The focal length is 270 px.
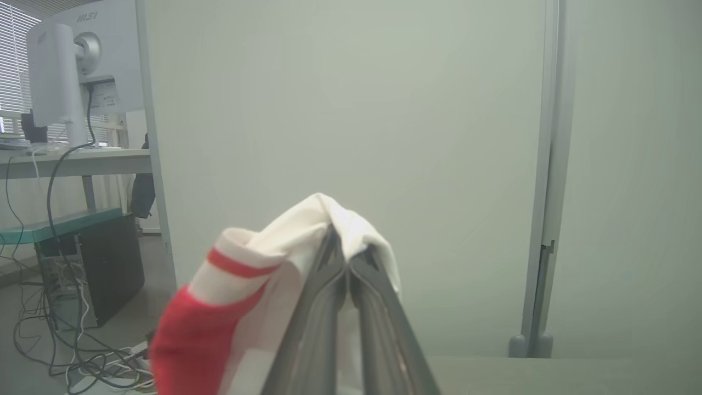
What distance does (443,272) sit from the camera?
2.321ft

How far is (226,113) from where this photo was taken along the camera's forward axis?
0.67m

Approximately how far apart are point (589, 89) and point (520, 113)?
16.6cm

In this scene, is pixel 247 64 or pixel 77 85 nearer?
pixel 247 64

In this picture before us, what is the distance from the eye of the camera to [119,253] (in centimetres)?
144.3

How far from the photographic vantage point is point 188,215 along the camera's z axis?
2.374 feet

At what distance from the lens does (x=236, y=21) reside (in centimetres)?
62.6

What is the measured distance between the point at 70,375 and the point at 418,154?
1.40 m

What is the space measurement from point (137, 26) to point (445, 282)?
3.362 ft

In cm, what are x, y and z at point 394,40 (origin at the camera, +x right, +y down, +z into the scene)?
(9.9, -39.0, 61.3)

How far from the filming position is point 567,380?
1.306 feet

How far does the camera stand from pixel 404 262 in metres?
0.71

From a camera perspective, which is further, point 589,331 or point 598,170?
point 589,331

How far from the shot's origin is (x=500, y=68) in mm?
608

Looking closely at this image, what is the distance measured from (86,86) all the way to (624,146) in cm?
163.3

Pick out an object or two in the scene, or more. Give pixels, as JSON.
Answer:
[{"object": "garment", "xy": [246, 263]}]

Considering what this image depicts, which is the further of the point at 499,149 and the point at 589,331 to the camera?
the point at 589,331

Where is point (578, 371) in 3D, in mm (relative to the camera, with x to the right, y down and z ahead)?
(372, 264, 420)
